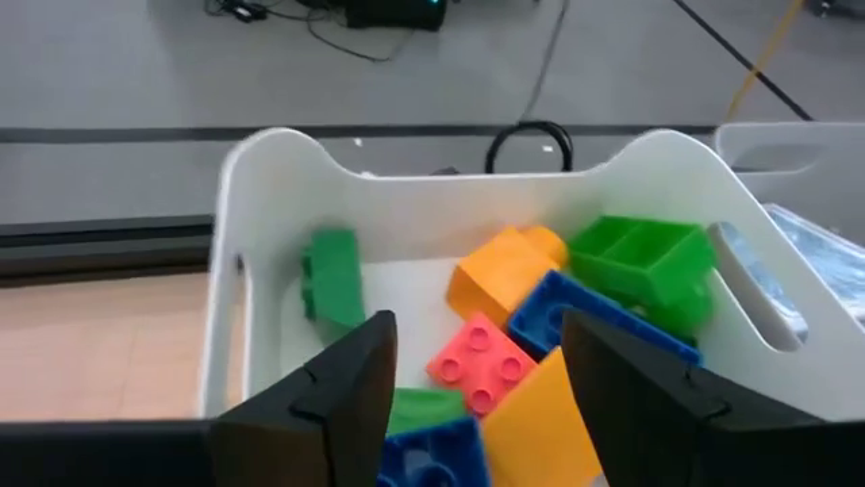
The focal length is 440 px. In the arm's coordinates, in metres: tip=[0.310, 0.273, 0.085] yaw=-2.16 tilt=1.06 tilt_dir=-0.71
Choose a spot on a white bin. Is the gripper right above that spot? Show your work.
White bin: at (422, 218)
Going straight down, the gripper lands at: (434, 400)
Offset right in the image ≈ -0.006 m
Offset up in the image ≈ 0.086 m
Image right, in the arm's axes = (cos(yaw), sin(yaw)) = (cos(-2.16), sin(-2.16)) = (-0.556, -0.831)
Image up, in the arm's axes = (-sin(yaw), cos(yaw)) = (0.831, -0.556)
Move = offset right · image right + offset up · image up = -0.006 · (-0.556, -0.831) + 0.086 · (0.831, -0.556) = (0.075, -0.043) m
Goal = tip + move = (0.310, 0.273) + (0.075, -0.043) = (0.385, 0.230) m
Distance to move = √(0.075² + (-0.043)²) = 0.086 m
Lined up (within 0.02 m)? 0.086 ≥ 0.02, so no
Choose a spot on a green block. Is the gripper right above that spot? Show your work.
Green block: at (331, 291)
Going straight down, the gripper lands at: (434, 400)
Offset right in the image ≈ -0.041 m
Offset up in the image ≈ 0.045 m
Image right, in the arm's axes = (cos(yaw), sin(yaw)) = (cos(-2.16), sin(-2.16)) = (-0.556, -0.831)
Image up, in the arm's axes = (-sin(yaw), cos(yaw)) = (0.831, -0.556)
Move = offset right · image right + offset up · image up = -0.041 · (-0.556, -0.831) + 0.045 · (0.831, -0.556) = (0.060, 0.009) m
Goal = tip + move = (0.310, 0.273) + (0.060, 0.009) = (0.370, 0.282) m
Distance to move = √(0.060² + 0.009²) = 0.061 m
Lined up (within 0.02 m)? 0.061 ≥ 0.02, so no
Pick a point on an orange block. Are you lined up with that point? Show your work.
Orange block: at (500, 272)
Going straight down, the gripper lands at: (434, 400)
Offset right in the image ≈ 0.029 m
Offset up in the image ≈ 0.058 m
Image right, in the arm's axes = (cos(yaw), sin(yaw)) = (cos(-2.16), sin(-2.16)) = (-0.556, -0.831)
Image up, in the arm's axes = (-sin(yaw), cos(yaw)) = (0.831, -0.556)
Move = offset right · image right + offset up · image up = 0.029 · (-0.556, -0.831) + 0.058 · (0.831, -0.556) = (0.032, -0.056) m
Goal = tip + move = (0.310, 0.273) + (0.032, -0.056) = (0.342, 0.217) m
Distance to move = √(0.032² + (-0.056)²) = 0.064 m
Lined up (within 0.02 m)? 0.064 ≥ 0.02, so no
